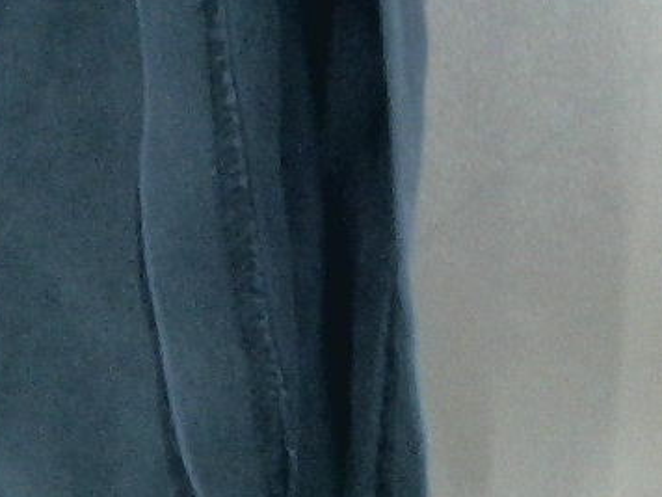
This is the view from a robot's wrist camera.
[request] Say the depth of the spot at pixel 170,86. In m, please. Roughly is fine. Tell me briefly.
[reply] Its depth is about 0.16 meters.
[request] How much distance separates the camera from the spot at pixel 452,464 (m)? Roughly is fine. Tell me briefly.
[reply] The spot at pixel 452,464 sits about 0.18 meters away.
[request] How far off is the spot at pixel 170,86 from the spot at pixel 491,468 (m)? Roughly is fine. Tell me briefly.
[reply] That's roughly 0.10 meters.
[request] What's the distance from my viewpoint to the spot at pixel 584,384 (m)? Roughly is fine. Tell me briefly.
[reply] Its depth is about 0.18 meters.
